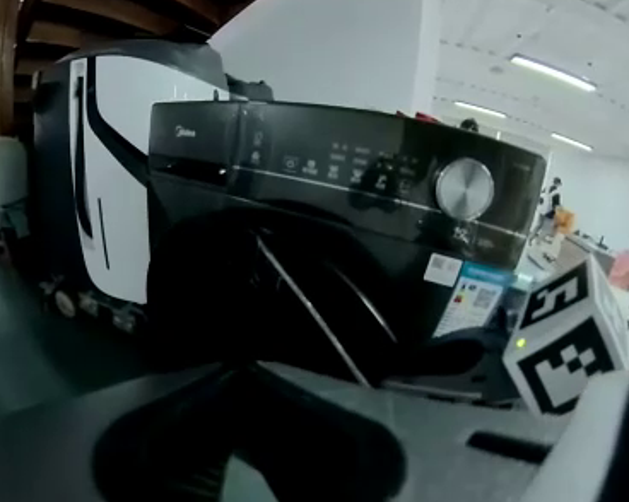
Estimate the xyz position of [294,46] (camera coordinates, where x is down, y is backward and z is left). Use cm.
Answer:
(-133.9, -142.7, 5.7)

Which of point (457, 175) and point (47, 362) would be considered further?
point (47, 362)

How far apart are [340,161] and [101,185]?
68.0 centimetres

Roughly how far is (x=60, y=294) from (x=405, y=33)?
2.335m

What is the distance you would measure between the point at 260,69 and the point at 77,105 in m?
1.380

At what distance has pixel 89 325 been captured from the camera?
794mm

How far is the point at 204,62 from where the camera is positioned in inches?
24.04

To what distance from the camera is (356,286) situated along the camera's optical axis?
1.135 ft

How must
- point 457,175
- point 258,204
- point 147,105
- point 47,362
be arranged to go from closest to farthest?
1. point 457,175
2. point 258,204
3. point 147,105
4. point 47,362

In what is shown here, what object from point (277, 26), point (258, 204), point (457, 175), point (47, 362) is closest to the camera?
point (457, 175)

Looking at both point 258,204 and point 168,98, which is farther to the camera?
point 168,98

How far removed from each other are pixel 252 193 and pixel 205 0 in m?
1.865

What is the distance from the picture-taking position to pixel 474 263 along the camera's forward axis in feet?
0.985

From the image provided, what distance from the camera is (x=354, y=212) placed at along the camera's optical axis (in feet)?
1.022

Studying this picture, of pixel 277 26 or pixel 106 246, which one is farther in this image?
pixel 277 26

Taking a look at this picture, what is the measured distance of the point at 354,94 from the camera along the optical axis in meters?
1.517

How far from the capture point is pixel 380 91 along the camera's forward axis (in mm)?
1490

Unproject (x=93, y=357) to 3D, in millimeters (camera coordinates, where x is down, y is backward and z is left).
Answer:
(427, -697, 790)

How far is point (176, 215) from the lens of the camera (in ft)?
1.316

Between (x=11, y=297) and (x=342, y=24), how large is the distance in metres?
2.478

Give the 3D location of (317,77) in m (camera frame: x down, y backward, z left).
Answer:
(-1.117, -1.498, -0.068)

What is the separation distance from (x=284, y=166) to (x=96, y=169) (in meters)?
0.621

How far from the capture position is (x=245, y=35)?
4.651ft
